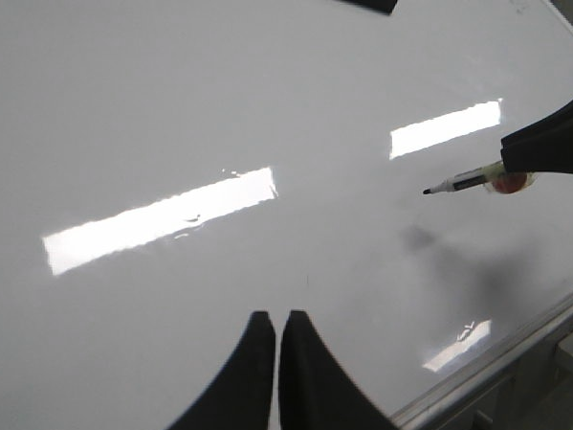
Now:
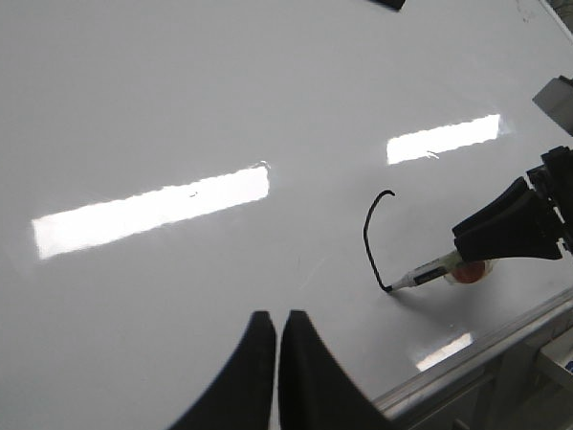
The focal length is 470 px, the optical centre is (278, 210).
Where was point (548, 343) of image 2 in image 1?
[566, 337]
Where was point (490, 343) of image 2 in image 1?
[507, 347]
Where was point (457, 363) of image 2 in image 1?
[471, 371]
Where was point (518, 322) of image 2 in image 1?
[532, 323]
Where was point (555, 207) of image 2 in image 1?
moved
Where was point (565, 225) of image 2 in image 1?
moved
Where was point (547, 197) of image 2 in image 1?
moved
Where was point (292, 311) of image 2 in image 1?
on the gripper
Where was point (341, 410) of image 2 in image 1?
on the gripper
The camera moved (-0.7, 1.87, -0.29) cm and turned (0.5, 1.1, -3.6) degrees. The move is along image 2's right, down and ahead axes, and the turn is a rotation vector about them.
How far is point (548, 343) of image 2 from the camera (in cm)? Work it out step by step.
Same point in image 1: (566, 337)
Lens distortion: small
Corrected for the turn = (566, 337) rotated by (-0.5, -1.1, 3.6) degrees = (546, 357)
Shift in y = 357 - 343 = 14 px
Pixels from centre = 357 - 210 = 147 px
Depth = (focal length × move down - pixels from centre × move ahead) / shift = (470 × 1.87 - 147 × (-0.29)) / 14 = (878.9 - (-42.63)) / 14 = 921.53 / 14 = 65.8 cm
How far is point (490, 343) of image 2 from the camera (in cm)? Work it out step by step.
Same point in image 1: (507, 347)
Lens distortion: small
Corrected for the turn = (507, 347) rotated by (-0.5, -1.1, 3.6) degrees = (487, 364)
Shift in y = 364 - 343 = 21 px
Pixels from centre = 364 - 210 = 154 px
Depth = (focal length × move down - pixels from centre × move ahead) / shift = (470 × 1.87 - 154 × (-0.29)) / 21 = (878.9 - (-44.66)) / 21 = 923.56 / 21 = 44.0 cm
